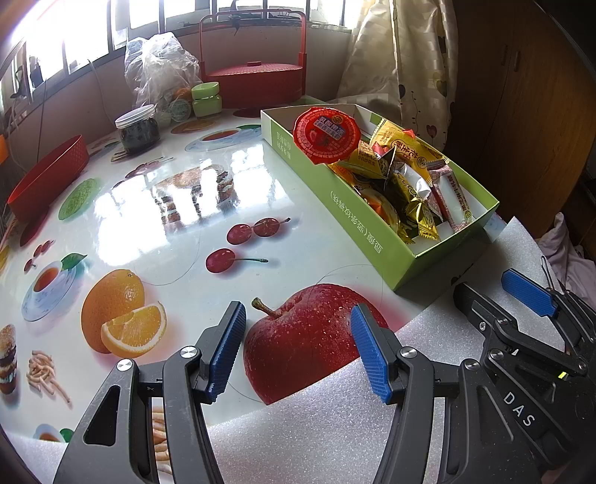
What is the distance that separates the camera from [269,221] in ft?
0.57

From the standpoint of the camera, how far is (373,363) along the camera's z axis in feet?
0.26

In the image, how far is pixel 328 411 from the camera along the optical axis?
0.09m

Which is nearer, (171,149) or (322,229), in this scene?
(322,229)

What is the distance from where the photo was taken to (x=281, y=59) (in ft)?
1.60

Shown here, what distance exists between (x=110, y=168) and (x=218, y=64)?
399 millimetres

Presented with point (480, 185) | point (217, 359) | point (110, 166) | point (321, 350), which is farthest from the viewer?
point (110, 166)

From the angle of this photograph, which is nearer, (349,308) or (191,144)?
(349,308)

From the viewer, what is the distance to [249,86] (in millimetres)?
340

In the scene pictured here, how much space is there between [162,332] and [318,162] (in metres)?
0.15

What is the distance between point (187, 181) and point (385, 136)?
205 mm

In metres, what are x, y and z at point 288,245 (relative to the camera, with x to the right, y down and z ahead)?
(-0.005, -0.004, 0.159)

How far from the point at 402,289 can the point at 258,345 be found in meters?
0.10

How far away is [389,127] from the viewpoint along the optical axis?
0.643 feet

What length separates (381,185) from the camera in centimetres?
16.8

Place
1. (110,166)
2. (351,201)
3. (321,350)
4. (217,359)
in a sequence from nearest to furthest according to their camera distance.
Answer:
1. (217,359)
2. (321,350)
3. (351,201)
4. (110,166)

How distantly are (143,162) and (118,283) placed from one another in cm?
19.6

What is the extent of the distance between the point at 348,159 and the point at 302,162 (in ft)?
0.17

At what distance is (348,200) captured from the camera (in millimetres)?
150

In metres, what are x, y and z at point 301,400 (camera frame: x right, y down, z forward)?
(0.002, 0.071, 0.092)

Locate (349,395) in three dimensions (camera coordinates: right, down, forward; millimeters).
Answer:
(26, 70, 93)

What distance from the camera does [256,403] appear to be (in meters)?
0.10

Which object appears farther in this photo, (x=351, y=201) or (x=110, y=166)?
(x=110, y=166)
